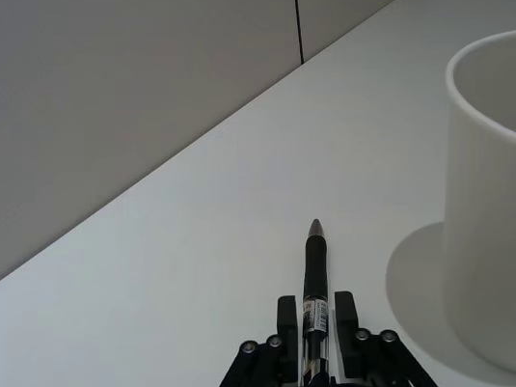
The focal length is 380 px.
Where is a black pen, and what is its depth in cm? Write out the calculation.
Pixel: (315, 274)
Opposite edges: (303, 302), (327, 302)
Span in pixels = 327 - 303 = 24 px
True span ≈ 1.1 cm
Distance from the camera = focal length * true span / span in pixels = 380 * 1.1 / 24 = 17.4 cm
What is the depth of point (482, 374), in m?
0.153
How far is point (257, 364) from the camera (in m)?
0.146
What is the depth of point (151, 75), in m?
0.271
